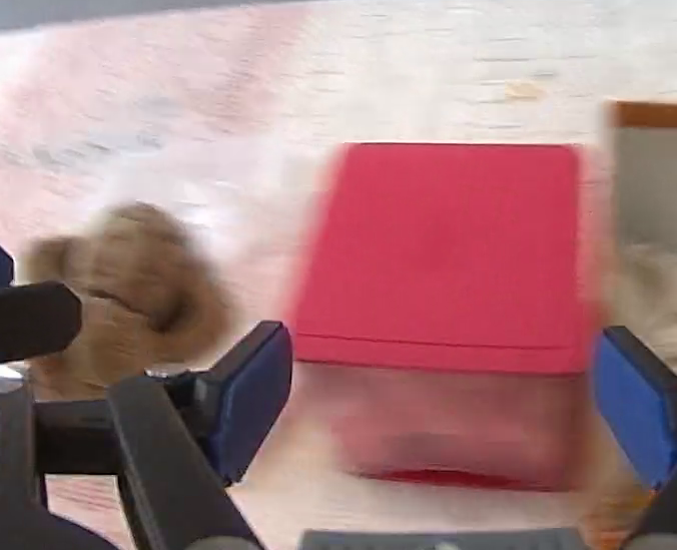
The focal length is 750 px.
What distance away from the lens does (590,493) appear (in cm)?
32.6

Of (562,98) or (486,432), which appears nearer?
(486,432)

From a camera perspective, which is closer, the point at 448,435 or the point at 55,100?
the point at 448,435

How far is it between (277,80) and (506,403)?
382 mm

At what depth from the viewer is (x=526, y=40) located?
1.801ft

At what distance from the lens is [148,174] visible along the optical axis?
21.63 inches

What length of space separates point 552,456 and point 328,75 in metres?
0.364

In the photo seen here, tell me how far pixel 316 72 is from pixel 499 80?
0.480ft

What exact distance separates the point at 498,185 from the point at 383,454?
0.434 feet

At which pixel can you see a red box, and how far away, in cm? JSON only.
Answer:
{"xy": [448, 253], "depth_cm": 29.2}

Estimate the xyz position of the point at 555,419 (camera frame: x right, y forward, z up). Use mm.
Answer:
(84, 285, -58)

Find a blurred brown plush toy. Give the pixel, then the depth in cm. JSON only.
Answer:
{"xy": [127, 289], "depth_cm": 38.8}

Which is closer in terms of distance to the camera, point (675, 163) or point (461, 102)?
point (675, 163)

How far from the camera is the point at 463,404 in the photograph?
0.954 feet

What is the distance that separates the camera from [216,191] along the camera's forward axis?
0.520m

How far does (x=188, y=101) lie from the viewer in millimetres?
595

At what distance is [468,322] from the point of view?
270mm

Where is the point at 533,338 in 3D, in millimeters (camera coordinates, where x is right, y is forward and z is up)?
(68, 259, -23)

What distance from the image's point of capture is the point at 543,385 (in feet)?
0.864
